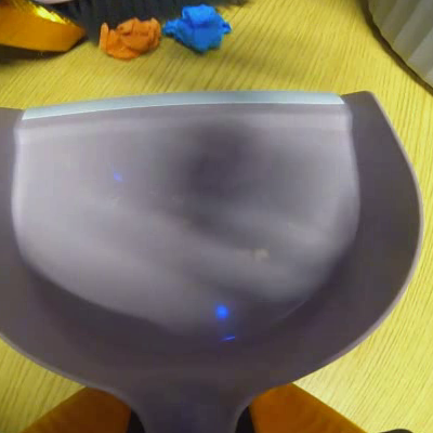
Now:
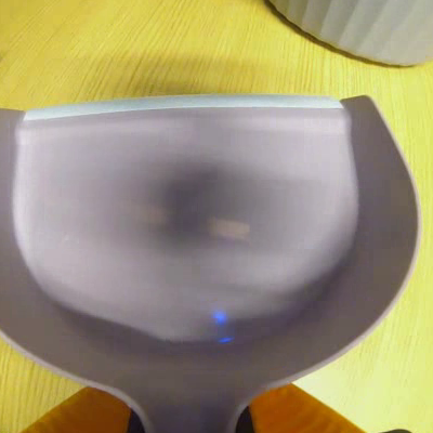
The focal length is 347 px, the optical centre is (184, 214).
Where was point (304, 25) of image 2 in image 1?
[412, 60]
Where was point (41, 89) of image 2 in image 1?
[85, 84]
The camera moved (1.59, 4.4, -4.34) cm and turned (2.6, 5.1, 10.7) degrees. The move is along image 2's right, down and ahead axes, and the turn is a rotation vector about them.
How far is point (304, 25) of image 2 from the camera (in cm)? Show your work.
Match in image 1: (412, 60)
Lens distortion: too large to triangulate
Estimated depth ≈ 24.9 cm
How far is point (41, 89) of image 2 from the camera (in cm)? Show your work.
Match in image 1: (85, 84)
Lens distortion: too large to triangulate
Estimated depth ≈ 25.9 cm
